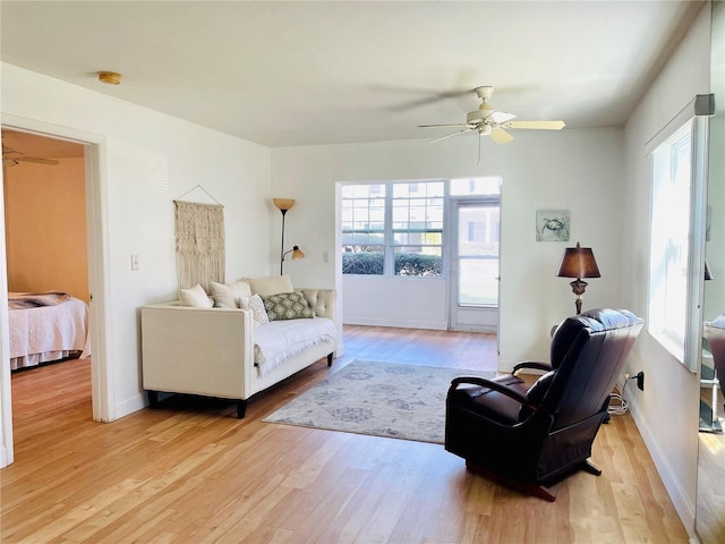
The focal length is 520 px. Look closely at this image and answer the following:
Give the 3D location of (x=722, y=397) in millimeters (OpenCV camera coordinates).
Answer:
(1405, 489, 2037)

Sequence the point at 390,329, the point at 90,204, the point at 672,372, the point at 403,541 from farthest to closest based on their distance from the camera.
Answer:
the point at 390,329 → the point at 90,204 → the point at 672,372 → the point at 403,541

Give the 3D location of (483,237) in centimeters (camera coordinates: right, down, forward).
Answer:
(173, -50, 749)

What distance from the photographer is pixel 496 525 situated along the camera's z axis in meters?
2.38

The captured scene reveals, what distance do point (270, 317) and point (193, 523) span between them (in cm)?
264

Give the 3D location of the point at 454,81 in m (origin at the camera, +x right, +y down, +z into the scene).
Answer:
(0.60, -1.23, 3.37)

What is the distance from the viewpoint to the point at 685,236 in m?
2.79

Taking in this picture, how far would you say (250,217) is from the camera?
5.59 m

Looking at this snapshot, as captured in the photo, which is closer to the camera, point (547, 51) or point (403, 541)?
point (403, 541)

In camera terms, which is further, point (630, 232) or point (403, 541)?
point (630, 232)

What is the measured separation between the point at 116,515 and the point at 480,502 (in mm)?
1756

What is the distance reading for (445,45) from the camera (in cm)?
275

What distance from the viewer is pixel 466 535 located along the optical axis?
90.4 inches

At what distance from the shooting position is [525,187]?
509cm

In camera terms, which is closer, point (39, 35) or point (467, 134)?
point (39, 35)

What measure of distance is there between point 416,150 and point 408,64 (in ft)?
7.87

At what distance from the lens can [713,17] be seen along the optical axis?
220 cm

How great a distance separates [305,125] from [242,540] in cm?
352

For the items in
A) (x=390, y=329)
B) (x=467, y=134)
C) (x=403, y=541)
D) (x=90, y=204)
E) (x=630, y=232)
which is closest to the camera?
(x=403, y=541)

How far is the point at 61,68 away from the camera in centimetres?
311

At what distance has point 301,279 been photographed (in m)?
5.98

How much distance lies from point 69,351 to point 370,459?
13.4 ft

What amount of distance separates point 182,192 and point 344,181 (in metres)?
1.87
